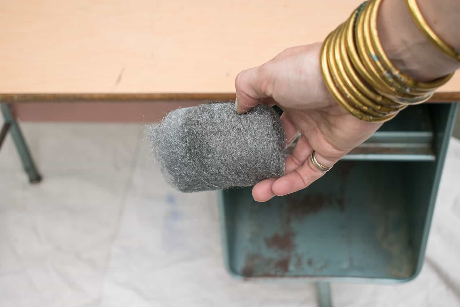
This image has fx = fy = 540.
The estimate for the length of the gray steel wool at x=219, y=147 is 90mm.
As far as I can tell, the gray steel wool at x=219, y=147 is 362mm from the camera.
